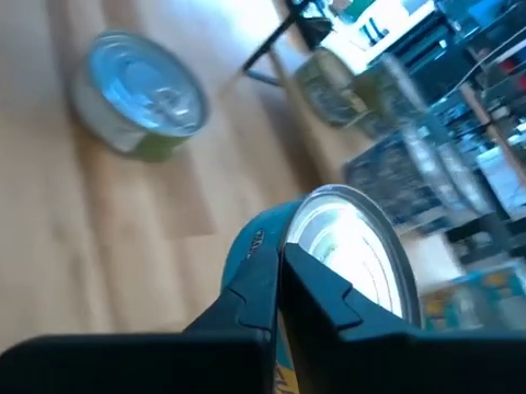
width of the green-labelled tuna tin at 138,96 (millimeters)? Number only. 75
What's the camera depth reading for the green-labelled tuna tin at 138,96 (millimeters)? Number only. 220
